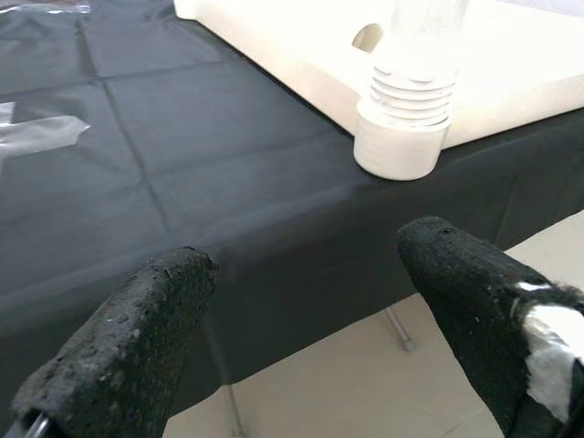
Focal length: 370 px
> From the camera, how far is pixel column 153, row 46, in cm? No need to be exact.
Around 41 cm
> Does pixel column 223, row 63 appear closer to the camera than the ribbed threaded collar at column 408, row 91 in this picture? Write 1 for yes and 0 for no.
0
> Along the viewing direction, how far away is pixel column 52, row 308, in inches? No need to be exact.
Around 6 in
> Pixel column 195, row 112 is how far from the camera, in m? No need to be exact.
Around 0.29 m
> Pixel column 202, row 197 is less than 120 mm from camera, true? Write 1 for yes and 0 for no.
0
